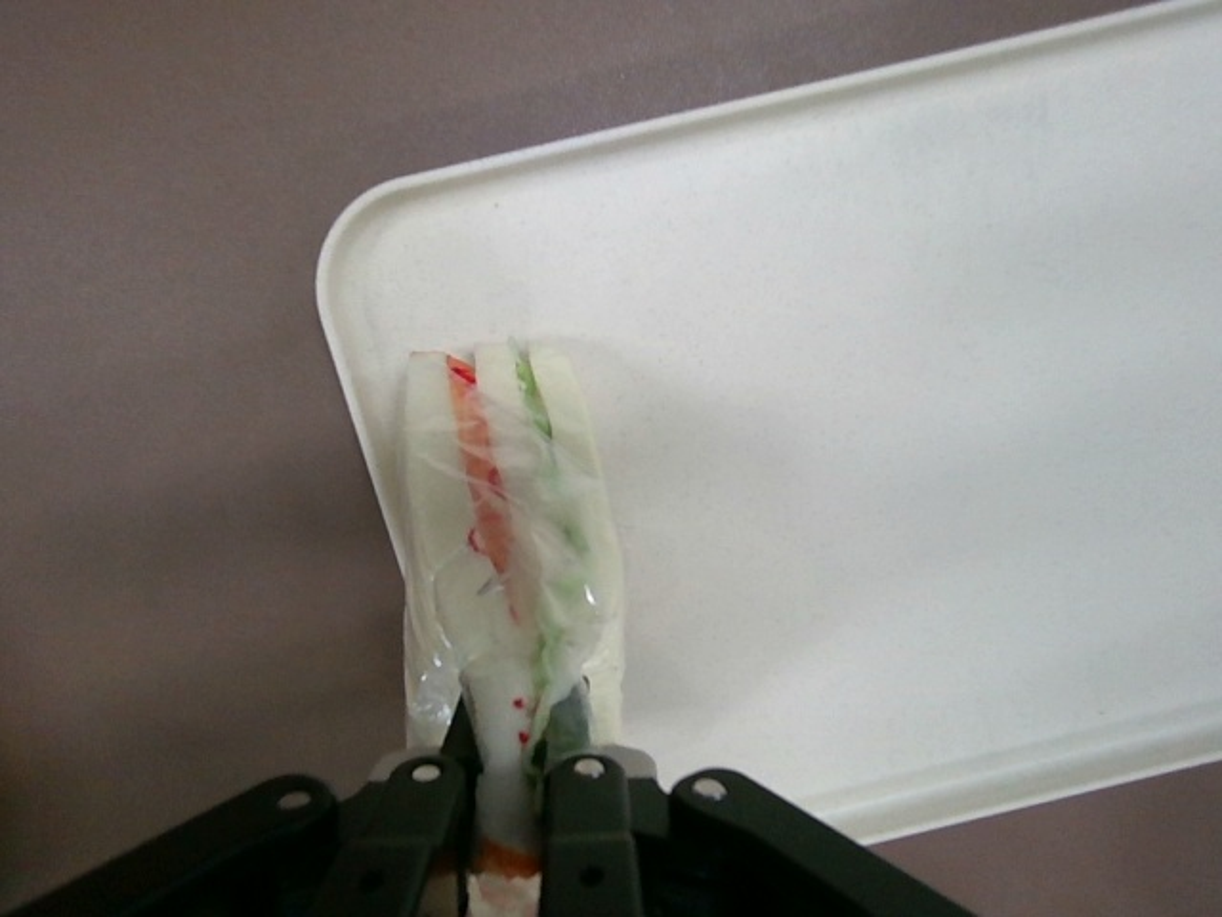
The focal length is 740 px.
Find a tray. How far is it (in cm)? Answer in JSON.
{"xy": [860, 440], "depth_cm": 25.3}
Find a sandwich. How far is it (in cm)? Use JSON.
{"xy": [506, 526], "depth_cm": 15.7}
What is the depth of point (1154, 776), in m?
0.299
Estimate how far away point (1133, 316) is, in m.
0.249
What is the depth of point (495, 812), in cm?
12.4
